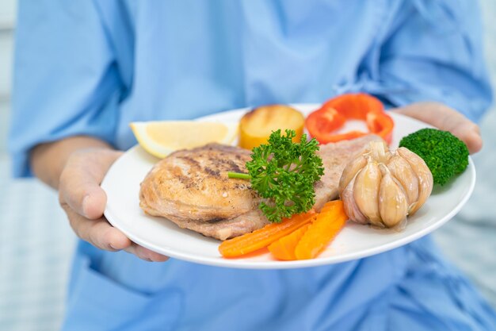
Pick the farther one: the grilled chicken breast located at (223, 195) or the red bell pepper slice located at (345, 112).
the red bell pepper slice
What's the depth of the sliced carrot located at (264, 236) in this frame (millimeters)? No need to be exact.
513 millimeters
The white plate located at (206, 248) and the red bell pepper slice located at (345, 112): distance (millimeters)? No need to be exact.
217 millimeters
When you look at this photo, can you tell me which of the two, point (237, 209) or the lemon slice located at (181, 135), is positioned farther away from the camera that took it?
the lemon slice located at (181, 135)
